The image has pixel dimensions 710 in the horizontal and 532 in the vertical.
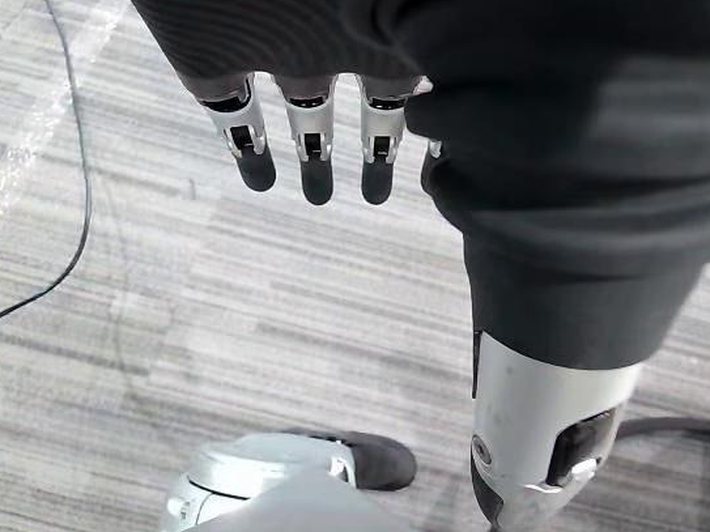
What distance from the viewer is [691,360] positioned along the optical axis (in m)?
0.63

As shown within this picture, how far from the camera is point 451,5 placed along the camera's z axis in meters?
0.06

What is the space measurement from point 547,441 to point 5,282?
683mm

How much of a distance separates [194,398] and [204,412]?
0.02 meters

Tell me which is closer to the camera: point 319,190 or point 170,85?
point 319,190

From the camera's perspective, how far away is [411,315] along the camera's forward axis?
0.60m

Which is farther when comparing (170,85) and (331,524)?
(170,85)

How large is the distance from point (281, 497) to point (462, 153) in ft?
0.86

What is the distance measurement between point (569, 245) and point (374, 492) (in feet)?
1.73

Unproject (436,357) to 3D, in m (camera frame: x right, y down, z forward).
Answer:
(0.122, 0.138, 0.584)

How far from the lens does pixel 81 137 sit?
64.1 centimetres

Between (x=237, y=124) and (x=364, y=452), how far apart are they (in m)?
0.47

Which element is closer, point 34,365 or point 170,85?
point 34,365

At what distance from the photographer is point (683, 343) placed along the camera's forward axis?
0.64m

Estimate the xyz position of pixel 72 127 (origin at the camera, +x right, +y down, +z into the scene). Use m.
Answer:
(-0.443, -0.216, 0.646)

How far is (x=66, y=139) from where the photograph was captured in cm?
63.6

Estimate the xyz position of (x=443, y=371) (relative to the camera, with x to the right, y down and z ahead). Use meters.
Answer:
(0.132, 0.157, 0.576)

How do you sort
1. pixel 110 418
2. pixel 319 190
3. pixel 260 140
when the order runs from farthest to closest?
pixel 110 418
pixel 319 190
pixel 260 140

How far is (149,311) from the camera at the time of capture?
0.55 m

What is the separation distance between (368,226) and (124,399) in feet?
1.40

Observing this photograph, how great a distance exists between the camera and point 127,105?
0.67 metres

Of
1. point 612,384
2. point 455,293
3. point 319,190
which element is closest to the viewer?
point 612,384

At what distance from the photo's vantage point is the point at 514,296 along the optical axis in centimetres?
7.5
